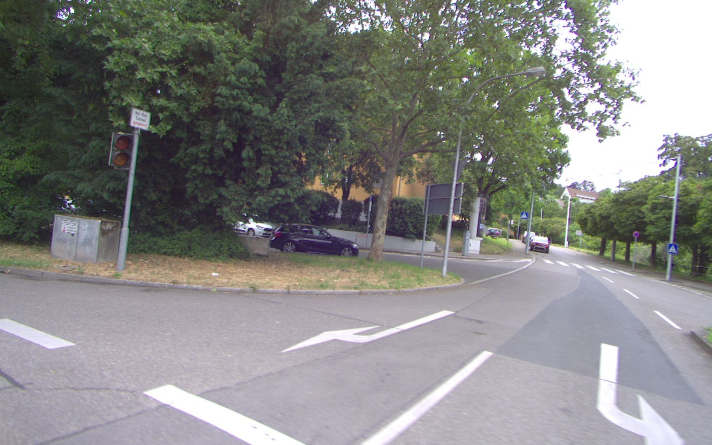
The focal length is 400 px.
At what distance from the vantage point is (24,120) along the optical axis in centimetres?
1091

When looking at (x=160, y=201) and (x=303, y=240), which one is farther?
(x=303, y=240)

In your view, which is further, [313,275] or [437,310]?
[313,275]

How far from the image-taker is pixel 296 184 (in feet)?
35.0

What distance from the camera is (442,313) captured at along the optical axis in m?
8.37

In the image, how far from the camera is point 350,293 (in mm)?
9957

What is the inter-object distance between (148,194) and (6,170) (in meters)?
3.56

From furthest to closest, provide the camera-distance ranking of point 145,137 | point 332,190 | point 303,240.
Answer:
point 332,190
point 303,240
point 145,137

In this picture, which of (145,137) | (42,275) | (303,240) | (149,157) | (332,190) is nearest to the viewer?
(42,275)

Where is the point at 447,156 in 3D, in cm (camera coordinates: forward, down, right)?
(2064, -331, 474)

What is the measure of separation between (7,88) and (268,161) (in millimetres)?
7248

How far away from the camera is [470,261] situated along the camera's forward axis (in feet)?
80.5

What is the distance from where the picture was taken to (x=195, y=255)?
11.5 metres

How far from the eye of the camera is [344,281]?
36.1 feet

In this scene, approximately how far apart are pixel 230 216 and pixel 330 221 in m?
21.6

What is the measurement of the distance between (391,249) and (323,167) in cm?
1664

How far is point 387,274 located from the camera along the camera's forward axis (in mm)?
12857

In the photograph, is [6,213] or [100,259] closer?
[100,259]

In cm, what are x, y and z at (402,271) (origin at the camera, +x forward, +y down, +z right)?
(1422, 170, 167)

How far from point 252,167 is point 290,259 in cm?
476

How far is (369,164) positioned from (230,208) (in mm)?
18987

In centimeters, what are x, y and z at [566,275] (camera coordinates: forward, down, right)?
(2077, 267, 1110)

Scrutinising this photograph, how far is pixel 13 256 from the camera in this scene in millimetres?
9377
